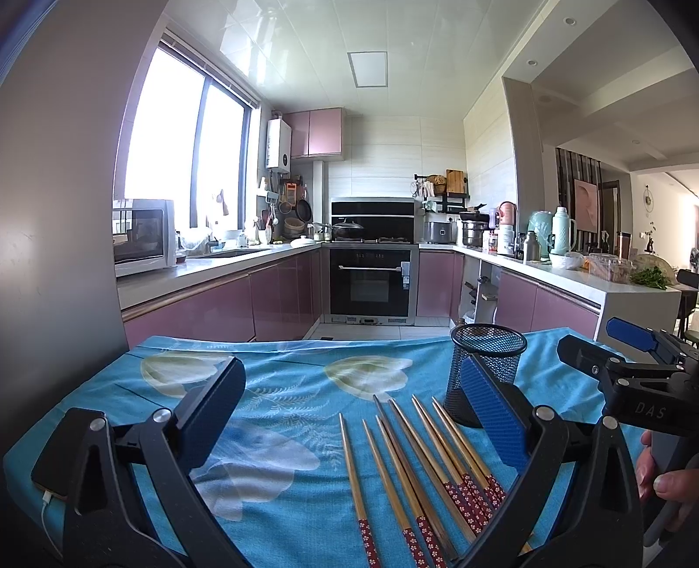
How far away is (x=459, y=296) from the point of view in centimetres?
231.9

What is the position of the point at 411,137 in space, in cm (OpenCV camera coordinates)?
(67.9, -165.3, 270.5)

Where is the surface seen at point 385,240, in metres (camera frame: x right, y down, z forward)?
(0.329, -0.404, 2.600)

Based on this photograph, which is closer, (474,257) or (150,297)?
(150,297)

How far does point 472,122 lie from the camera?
2.305 metres

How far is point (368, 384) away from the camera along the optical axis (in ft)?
1.157

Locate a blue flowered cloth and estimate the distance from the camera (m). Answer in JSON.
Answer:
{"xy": [284, 393], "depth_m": 0.321}

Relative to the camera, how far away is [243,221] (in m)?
2.358

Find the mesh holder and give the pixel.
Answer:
(487, 363)

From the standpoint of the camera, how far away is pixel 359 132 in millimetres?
2758

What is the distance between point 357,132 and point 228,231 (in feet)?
6.237

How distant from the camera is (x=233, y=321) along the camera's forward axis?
3.358 feet

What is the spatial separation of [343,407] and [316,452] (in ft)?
0.272

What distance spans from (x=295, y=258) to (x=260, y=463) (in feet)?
5.612

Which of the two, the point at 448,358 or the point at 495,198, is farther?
the point at 495,198

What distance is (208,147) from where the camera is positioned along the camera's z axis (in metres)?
1.683

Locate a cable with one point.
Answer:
(47, 498)

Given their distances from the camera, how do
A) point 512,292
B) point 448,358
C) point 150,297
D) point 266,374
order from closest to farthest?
point 266,374
point 448,358
point 150,297
point 512,292

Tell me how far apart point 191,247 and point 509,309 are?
1786 mm

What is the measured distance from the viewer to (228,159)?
2.021m
